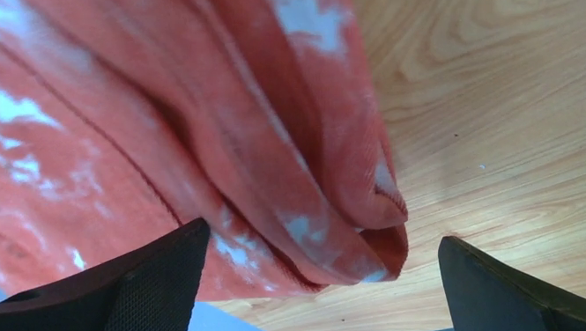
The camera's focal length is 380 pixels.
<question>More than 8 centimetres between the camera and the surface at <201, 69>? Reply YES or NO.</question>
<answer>YES</answer>
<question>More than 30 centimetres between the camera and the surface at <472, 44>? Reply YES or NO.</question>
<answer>NO</answer>
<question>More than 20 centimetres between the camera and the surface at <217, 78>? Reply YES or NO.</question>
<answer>NO</answer>
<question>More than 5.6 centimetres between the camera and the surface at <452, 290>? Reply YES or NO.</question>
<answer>YES</answer>
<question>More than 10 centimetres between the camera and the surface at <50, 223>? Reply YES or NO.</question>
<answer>YES</answer>
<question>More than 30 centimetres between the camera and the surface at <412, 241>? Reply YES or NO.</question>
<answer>NO</answer>
